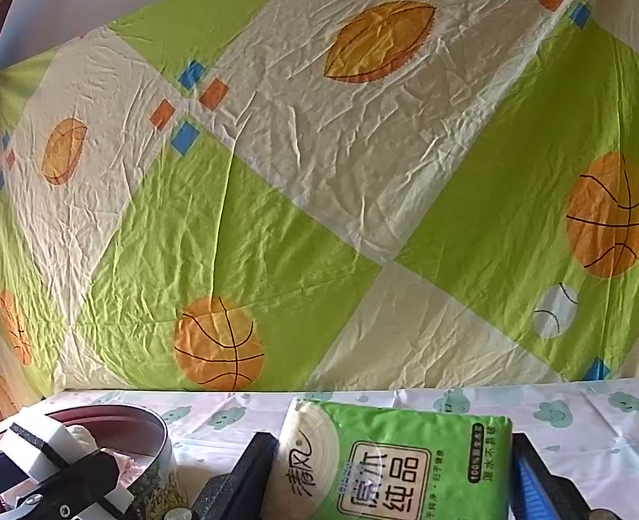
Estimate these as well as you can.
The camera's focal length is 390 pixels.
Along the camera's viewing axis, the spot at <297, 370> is 0.52 meters out.
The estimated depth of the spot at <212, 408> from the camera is 0.50 meters.
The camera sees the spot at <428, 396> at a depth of 0.44 meters.
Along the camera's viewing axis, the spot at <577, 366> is 0.41 meters out.
